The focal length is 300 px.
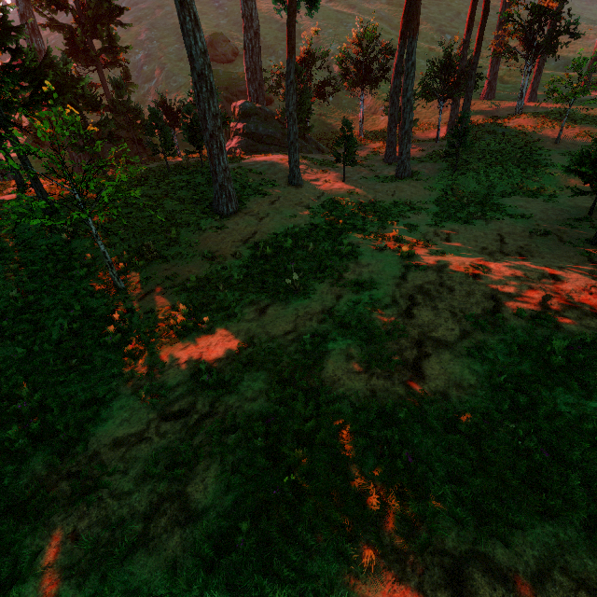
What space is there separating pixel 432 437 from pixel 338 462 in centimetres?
166

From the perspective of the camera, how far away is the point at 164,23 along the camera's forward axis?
5103cm

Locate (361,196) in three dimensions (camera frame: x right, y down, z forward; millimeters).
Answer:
(3827, -6207, 18141)

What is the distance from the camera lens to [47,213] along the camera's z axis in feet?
44.7

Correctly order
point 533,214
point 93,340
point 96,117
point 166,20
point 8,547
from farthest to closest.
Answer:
point 166,20 > point 96,117 > point 533,214 > point 93,340 > point 8,547

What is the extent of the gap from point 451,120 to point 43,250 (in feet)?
110

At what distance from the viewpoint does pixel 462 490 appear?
4.27m

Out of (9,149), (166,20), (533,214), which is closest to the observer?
(9,149)

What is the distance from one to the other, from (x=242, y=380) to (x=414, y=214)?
13.7 meters

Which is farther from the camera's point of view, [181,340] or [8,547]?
[181,340]

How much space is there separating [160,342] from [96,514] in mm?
4367

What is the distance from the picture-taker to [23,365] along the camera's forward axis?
804cm

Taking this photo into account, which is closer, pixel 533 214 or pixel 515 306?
pixel 515 306

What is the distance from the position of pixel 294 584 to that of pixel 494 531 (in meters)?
2.63

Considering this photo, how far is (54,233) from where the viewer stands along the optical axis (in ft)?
41.6

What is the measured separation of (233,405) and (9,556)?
3.70 metres

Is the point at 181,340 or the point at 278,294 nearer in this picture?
the point at 181,340

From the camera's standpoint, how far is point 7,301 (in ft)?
32.0

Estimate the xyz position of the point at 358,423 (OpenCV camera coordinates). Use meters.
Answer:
(1.08, 2.25, 5.35)

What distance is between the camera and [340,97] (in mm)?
39062

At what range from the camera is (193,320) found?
8922mm

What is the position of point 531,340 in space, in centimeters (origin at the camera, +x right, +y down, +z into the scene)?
(510, 93, 655)

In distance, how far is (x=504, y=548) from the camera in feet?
12.2
